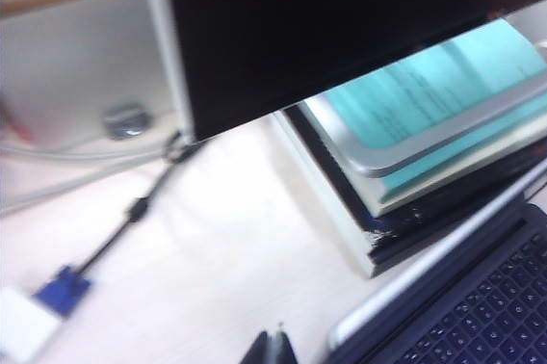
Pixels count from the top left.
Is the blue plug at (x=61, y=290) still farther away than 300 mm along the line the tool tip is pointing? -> no
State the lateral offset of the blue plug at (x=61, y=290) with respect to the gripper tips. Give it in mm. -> left by 203 mm
